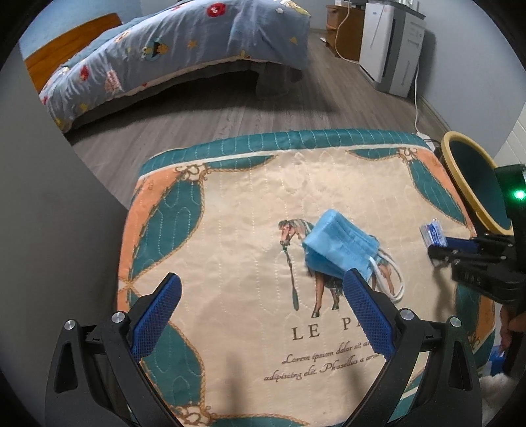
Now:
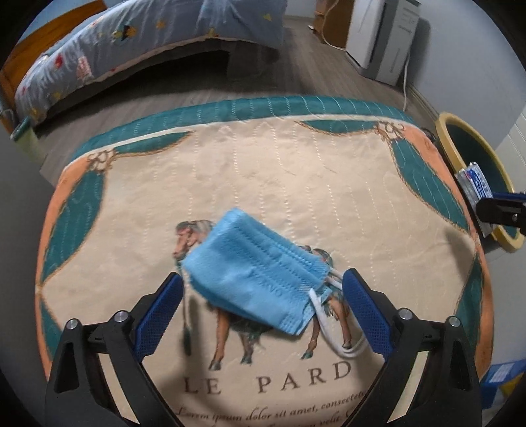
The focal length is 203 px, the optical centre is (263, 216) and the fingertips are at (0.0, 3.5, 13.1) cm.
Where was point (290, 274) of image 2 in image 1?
[360, 248]
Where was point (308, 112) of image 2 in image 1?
[353, 143]
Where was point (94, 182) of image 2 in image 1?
[189, 190]
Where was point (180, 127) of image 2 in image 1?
[264, 151]
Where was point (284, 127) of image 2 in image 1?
[338, 155]
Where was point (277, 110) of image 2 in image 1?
[332, 142]
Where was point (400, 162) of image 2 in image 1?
[415, 177]
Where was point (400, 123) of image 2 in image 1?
[414, 147]
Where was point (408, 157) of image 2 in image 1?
[420, 174]
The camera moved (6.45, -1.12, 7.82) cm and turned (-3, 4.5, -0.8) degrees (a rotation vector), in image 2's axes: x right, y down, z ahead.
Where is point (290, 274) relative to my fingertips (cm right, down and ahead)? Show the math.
In image 1: (360, 248)
Lens distortion: too large to triangulate
Estimated depth ≈ 11.3 cm
Right of the camera ≈ 1.5 cm
Down from the camera ≈ 3.4 cm
From the fingertips = (right, down, depth) - fingertips = (1.5, 3.4, 11.3) - (0.0, 3.5, 13.1) = (1.5, -0.1, -1.8) cm
Between the fingers? yes
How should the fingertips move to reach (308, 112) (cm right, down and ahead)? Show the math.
In image 1: (353, 143)
Lens distortion: too large to triangulate
Estimated depth ≈ 18.4 cm
Right of the camera ≈ 4.6 cm
Down from the camera ≈ -10.7 cm
From the fingertips = (right, down, depth) - fingertips = (4.6, -10.7, 18.4) - (0.0, 3.5, 13.1) = (4.6, -14.2, 5.3) cm
Between the fingers? no
